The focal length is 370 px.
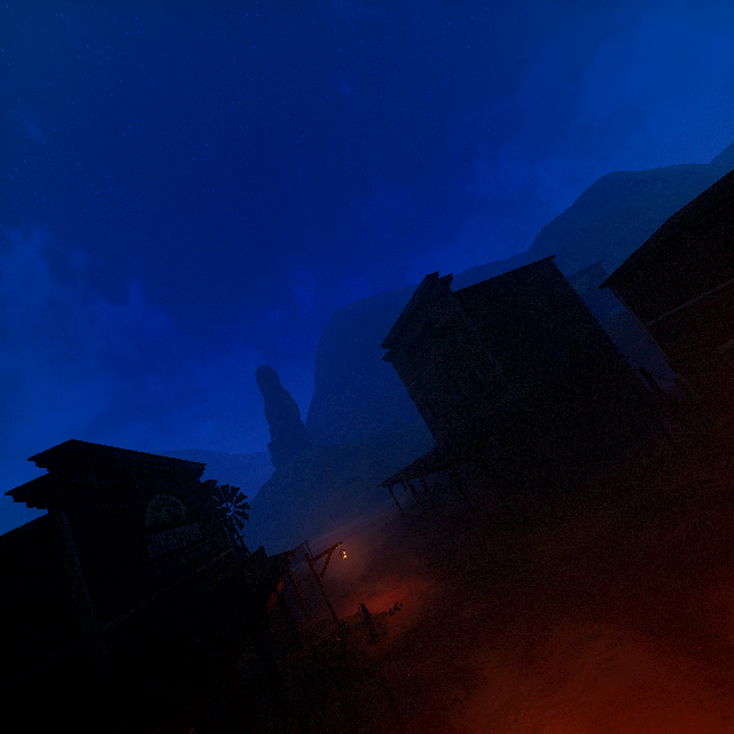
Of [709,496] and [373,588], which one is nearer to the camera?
[709,496]

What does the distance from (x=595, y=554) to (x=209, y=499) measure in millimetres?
14835

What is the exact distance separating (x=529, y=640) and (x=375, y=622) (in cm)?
735

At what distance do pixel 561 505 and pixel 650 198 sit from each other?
274 ft

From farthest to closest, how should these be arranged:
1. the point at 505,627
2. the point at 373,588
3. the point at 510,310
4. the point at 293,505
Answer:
the point at 293,505 > the point at 510,310 > the point at 373,588 > the point at 505,627

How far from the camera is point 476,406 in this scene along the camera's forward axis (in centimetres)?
2134

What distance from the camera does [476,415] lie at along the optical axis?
71.1 ft

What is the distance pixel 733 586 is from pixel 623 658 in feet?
8.71

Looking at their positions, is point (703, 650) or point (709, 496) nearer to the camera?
point (703, 650)

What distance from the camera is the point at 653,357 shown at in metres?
31.8

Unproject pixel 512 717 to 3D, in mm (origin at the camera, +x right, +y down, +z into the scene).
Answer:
(2773, 6698, 7016)

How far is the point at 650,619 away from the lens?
7508mm

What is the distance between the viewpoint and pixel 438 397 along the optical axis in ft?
80.6

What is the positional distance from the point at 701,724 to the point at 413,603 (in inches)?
407

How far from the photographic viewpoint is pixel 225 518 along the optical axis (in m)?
20.5

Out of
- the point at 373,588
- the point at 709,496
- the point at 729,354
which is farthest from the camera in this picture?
the point at 373,588

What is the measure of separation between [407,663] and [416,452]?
167 ft

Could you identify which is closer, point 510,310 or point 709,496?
point 709,496

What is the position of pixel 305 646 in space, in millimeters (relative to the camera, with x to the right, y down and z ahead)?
(-2138, 9732, 12789)

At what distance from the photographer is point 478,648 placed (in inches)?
374

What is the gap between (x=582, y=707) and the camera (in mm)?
6453

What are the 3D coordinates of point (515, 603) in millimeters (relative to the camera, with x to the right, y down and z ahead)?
(4287, 6836, 10594)

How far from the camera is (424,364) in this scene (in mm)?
24547
